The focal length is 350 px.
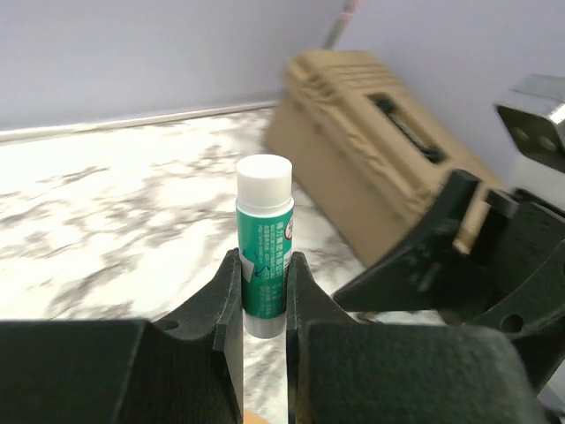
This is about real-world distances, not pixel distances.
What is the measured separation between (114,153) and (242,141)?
0.827ft

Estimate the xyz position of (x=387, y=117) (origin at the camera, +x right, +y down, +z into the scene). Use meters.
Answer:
(0.168, -0.163, 0.571)

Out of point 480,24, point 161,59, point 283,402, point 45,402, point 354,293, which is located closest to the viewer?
point 45,402

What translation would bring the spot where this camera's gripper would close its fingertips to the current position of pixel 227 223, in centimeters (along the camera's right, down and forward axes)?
(-9.0, -0.8, 42.6)

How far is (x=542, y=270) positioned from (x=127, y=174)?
0.54 meters

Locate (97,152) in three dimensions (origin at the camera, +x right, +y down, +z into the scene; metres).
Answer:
(-0.297, -0.101, 0.543)

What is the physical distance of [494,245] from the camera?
213 mm

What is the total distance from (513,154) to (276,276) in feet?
2.25

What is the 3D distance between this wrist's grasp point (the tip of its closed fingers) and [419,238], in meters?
0.12

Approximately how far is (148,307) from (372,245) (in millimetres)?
380

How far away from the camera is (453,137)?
654 millimetres

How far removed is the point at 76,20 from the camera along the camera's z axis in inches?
17.63

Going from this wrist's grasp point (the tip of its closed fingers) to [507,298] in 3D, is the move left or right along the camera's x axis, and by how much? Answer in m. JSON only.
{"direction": "right", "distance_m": 0.110}

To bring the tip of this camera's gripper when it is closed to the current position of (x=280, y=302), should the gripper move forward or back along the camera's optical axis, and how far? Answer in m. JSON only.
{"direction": "back", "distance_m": 0.020}

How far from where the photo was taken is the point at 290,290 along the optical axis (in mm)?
102

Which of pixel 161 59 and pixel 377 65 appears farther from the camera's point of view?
pixel 377 65

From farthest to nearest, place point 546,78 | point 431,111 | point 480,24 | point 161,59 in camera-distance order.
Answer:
point 431,111 → point 480,24 → point 161,59 → point 546,78

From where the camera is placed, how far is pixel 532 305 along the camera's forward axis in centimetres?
14.9

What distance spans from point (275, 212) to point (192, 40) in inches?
22.93

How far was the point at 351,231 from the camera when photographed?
0.65 m

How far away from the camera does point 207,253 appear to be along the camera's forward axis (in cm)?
52.5

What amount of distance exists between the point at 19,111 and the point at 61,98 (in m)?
0.06

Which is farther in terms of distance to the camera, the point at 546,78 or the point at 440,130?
the point at 440,130

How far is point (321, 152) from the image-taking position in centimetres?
62.6

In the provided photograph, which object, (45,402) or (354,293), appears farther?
(354,293)

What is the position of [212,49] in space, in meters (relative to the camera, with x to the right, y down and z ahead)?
(-0.134, -0.303, 0.627)

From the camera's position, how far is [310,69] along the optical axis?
22.91 inches
